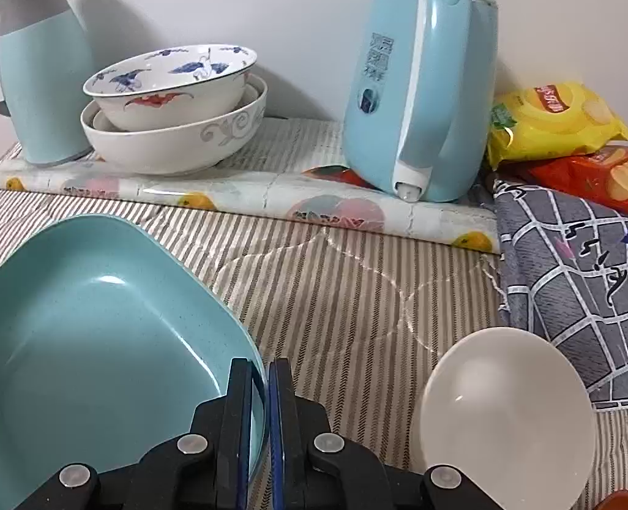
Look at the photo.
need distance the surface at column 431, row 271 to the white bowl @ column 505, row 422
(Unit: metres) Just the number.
0.135
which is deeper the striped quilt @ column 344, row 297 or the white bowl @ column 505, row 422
striped quilt
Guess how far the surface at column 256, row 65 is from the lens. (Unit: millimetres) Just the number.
413
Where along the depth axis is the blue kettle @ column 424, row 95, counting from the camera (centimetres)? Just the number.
22.1
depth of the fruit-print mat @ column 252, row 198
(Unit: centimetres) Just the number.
31.2
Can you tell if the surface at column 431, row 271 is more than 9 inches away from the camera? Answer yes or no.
yes
